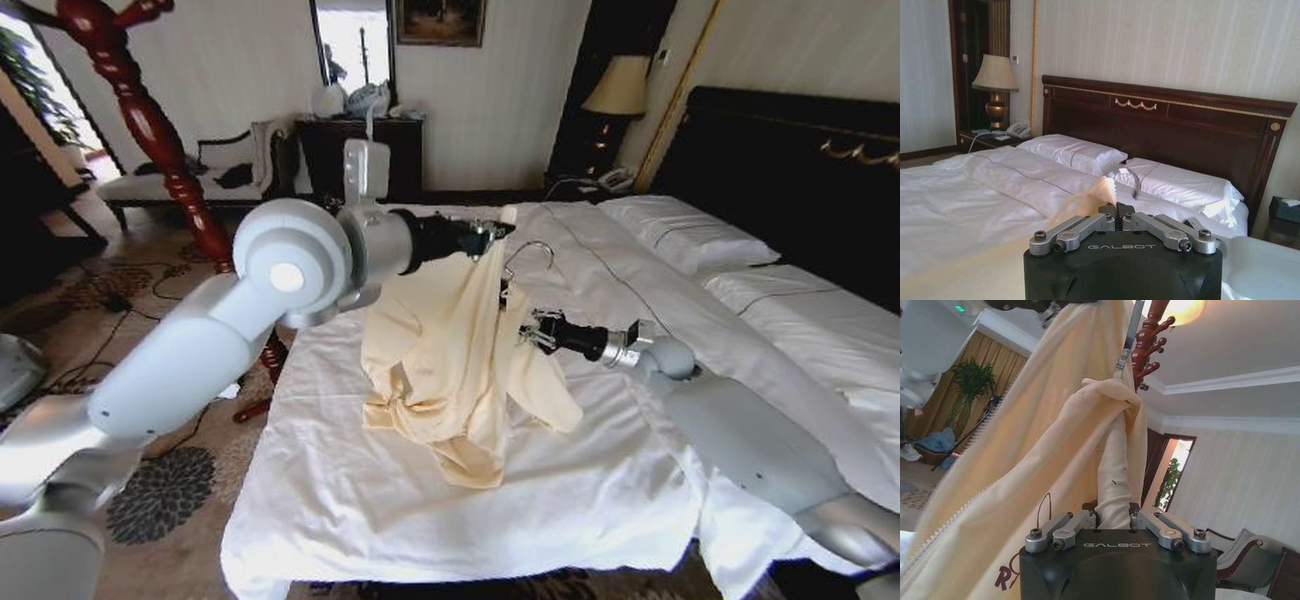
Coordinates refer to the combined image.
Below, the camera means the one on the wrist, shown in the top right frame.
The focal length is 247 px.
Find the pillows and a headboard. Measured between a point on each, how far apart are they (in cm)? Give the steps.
Pillows: pixel (1076, 153), depth: about 184.1 cm
Headboard: pixel (1181, 125), depth: about 172.7 cm
Offset across the image: about 77.7 cm
Depth offset = 184.1 - 172.7 = 11.4 cm
Straight-line distance = sqrt(offset across the image^2 + depth offset^2) = sqrt(77.7^2 + 11.4^2) = 78.5 cm
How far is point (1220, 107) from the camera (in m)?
1.568
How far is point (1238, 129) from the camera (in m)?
1.539
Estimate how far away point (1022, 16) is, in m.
2.420
